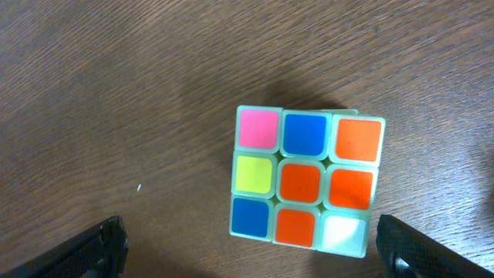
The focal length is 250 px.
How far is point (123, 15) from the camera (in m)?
0.170
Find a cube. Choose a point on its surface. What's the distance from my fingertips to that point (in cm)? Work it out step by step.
Where the fingertips would meet: pixel (244, 230), depth: about 9.5 cm
Cube: pixel (258, 127), depth: about 10.1 cm
Forward = object depth - fingertip depth = 10.1 - 9.5 = 0.6 cm
Right of the fingertips: about 0.6 cm
Down from the fingertips: about -3.9 cm
Total distance = sqrt(forward^2 + right^2 + down^2) = sqrt(0.6^2 + 0.6^2 + (-3.9)^2) = 4.0 cm
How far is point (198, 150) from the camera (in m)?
0.169
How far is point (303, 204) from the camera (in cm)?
10.0
